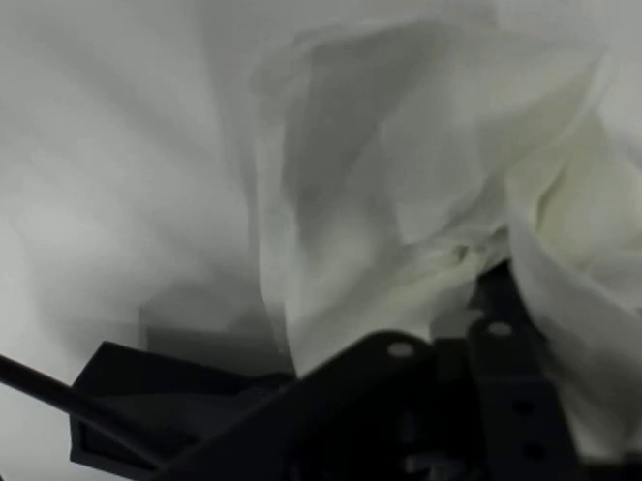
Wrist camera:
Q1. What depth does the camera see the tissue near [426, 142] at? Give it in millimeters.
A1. 154

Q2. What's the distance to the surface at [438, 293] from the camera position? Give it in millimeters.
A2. 173

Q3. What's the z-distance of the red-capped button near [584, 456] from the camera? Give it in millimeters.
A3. No red-capped button in view.

